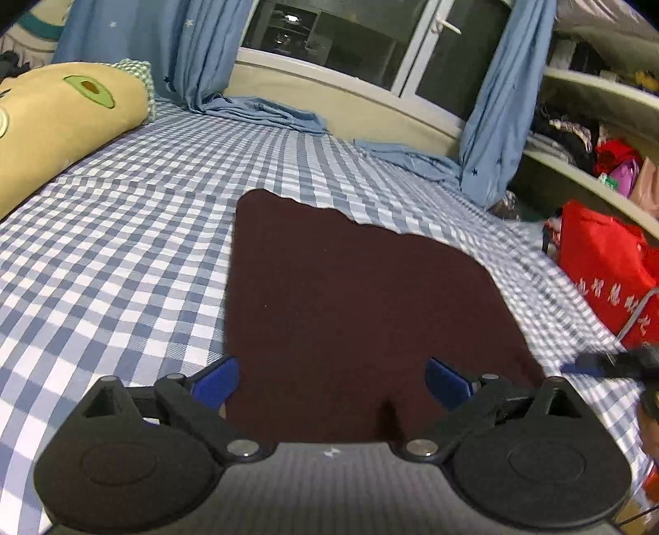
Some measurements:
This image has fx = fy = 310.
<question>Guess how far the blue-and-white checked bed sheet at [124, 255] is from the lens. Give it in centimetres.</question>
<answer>24.6 cm</answer>
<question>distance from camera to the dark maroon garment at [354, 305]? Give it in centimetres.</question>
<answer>25.6 cm</answer>
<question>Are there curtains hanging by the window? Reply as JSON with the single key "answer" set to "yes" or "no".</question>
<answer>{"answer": "yes"}</answer>
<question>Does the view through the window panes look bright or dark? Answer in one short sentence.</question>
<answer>The view through the window panes looks dark.</answer>
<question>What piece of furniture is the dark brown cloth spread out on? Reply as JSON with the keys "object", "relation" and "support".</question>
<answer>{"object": "dark brown cloth", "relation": "on", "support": "bed"}</answer>
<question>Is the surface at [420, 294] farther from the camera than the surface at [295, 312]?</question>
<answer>Yes</answer>
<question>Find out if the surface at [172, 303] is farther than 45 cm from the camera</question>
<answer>No</answer>
